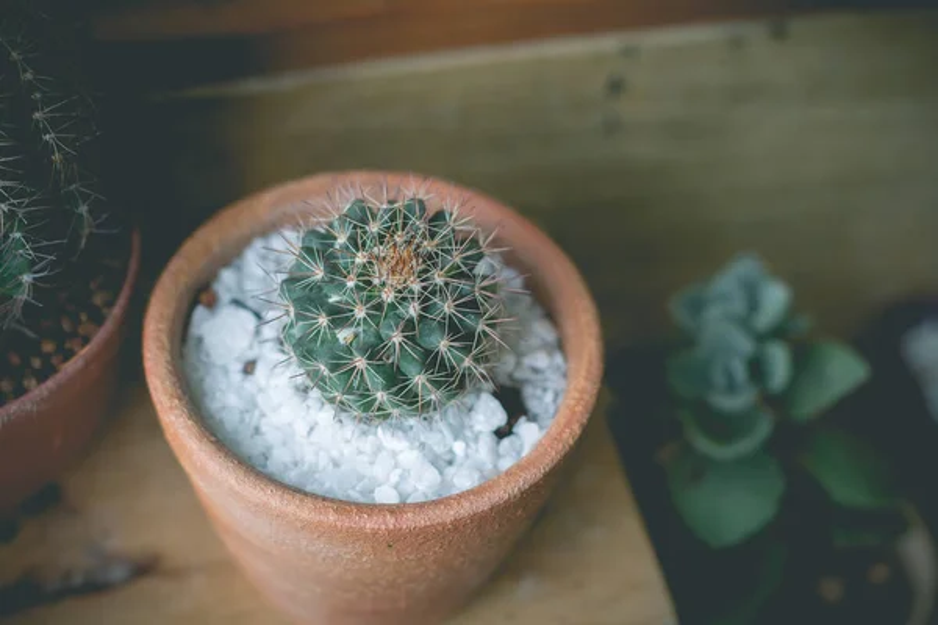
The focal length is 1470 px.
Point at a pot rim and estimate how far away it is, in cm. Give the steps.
Position in the image: (316, 505)
Edges: (144, 346), (601, 380)
Size in pixels = √((601 - 144)² + (380 - 346)²) = 458 px
True size ≈ 8.1 cm
Distance = focal length · true size / size in pixels = 1470 · 8.1 / 458 = 26.0 cm
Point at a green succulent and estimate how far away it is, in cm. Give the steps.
Position in the image: (763, 399)
Edges: (713, 277), (838, 539)
Size in pixels = √((838 - 713)² + (539 - 277)²) = 290 px
True size ≈ 6.8 cm
Distance = focal length · true size / size in pixels = 1470 · 6.8 / 290 = 34.5 cm
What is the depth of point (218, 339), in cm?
27.9
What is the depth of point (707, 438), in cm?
33.7
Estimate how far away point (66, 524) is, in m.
0.29
